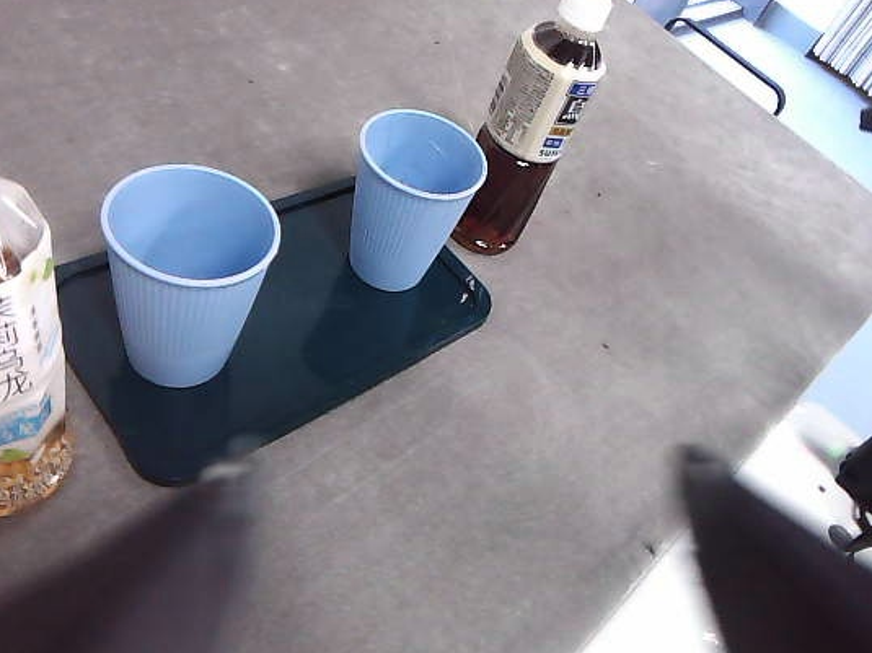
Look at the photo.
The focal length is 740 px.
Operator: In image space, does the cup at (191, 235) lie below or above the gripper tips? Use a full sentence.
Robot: In the image, the cup at (191, 235) is above the gripper tips.
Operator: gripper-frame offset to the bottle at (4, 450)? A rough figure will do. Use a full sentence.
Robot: The hand-frame displacement from the fingertips to the bottle at (4, 450) is 20 cm left, 11 cm down and 18 cm forward.
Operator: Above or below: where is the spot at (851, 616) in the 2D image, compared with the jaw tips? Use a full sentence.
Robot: The spot at (851, 616) appears below the jaw tips in the 2D image.
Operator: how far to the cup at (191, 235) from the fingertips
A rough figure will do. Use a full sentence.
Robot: Measured at the fingertips, my distance to the cup at (191, 235) is 34 cm.
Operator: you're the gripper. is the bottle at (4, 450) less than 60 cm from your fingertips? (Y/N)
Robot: Y.
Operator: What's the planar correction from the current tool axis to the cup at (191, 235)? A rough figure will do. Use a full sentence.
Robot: Aligning the claw with the cup at (191, 235) in the gripper frame takes 16 cm left and 4 cm down.
